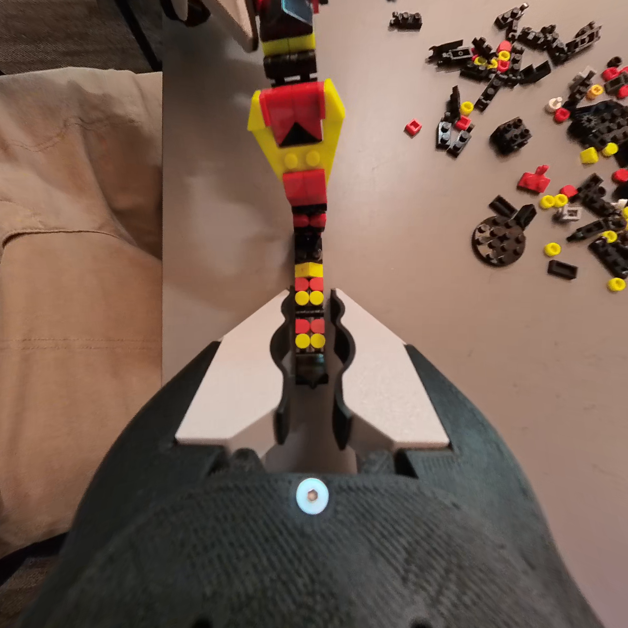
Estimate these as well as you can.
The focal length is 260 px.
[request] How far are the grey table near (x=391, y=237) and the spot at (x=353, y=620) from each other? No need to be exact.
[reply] Approx. 6 in.
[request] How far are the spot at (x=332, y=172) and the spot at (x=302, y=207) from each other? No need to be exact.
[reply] Approx. 3 in.
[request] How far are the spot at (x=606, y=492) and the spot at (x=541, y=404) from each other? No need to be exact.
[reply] Approx. 2 in.
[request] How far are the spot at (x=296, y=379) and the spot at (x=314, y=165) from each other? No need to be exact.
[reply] Approx. 4 in.
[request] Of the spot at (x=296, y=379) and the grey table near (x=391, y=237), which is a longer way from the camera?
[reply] The grey table near (x=391, y=237).
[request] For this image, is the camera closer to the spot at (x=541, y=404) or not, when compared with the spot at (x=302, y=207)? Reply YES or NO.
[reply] NO.
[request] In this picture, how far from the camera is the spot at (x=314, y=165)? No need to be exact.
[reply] Approx. 4 in.
